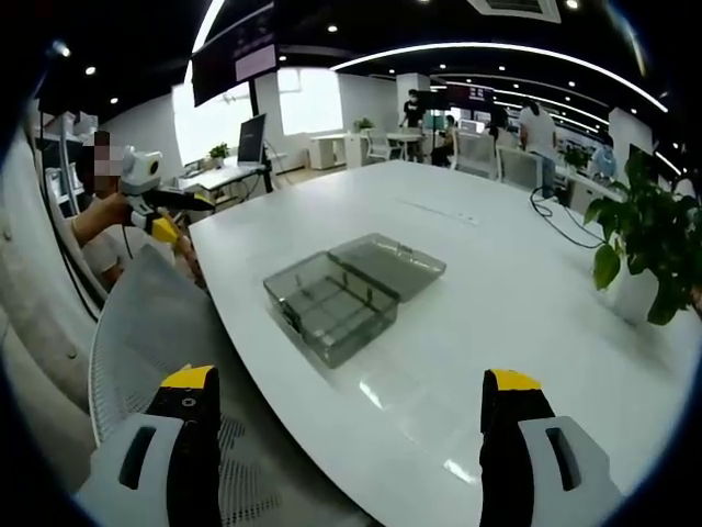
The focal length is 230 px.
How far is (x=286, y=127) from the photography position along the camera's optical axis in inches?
164.50

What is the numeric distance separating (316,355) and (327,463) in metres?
0.13

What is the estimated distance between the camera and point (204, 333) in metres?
0.28

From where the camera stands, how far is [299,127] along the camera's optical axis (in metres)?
4.32

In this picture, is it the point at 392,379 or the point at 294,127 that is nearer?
the point at 392,379

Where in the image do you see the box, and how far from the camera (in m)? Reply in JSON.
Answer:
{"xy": [329, 307], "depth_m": 0.330}

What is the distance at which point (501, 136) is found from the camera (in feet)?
5.02

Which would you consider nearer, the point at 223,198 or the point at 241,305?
the point at 241,305

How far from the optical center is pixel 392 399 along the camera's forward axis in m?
0.21

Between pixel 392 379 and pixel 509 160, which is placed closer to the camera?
pixel 392 379

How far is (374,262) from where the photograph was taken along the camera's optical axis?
0.37 m

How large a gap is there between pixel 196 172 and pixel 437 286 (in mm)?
3078

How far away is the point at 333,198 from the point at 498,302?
58.8cm

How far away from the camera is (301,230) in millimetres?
557

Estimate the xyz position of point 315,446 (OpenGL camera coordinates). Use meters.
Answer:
(-0.035, -0.171, -0.174)

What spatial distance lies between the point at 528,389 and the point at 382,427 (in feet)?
0.54

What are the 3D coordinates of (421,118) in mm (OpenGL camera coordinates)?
(1196, 2568, -3230)

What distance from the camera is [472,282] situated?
1.150 feet
